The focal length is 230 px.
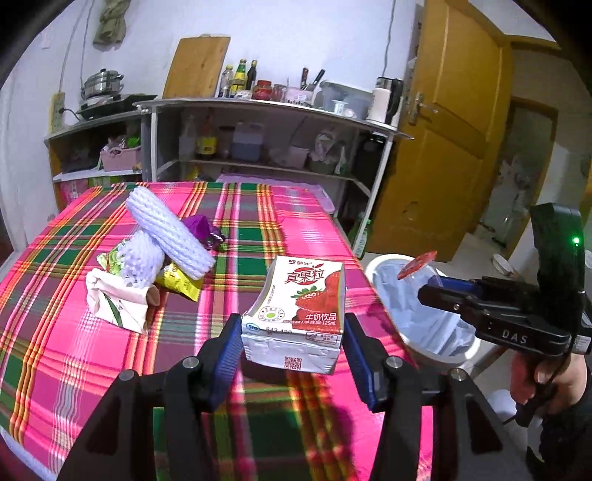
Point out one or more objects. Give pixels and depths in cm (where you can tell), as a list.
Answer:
- milk carton (298, 315): 11.5 cm
- tablecloth (74, 333)

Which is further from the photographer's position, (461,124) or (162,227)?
(461,124)

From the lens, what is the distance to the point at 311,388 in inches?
6.45

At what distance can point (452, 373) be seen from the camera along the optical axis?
6.4 centimetres

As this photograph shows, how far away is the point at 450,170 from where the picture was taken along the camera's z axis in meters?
1.039

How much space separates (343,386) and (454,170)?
1.417 m

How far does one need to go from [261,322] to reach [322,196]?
1016 mm

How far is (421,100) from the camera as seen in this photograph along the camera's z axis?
79.3cm

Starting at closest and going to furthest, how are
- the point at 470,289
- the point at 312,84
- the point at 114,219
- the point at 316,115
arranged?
the point at 470,289 → the point at 114,219 → the point at 316,115 → the point at 312,84

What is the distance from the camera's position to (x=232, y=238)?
31.9cm

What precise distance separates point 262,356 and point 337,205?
4.768 ft

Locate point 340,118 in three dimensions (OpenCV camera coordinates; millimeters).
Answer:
(189, -567, 780)

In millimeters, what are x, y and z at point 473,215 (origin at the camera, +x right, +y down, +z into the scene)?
(1297, -314, 1242)

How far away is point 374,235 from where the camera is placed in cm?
126.2

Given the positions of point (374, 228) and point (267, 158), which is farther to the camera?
point (374, 228)

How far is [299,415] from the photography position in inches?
5.64

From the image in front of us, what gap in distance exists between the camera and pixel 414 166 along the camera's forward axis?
1026 millimetres

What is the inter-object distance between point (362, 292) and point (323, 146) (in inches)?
39.51
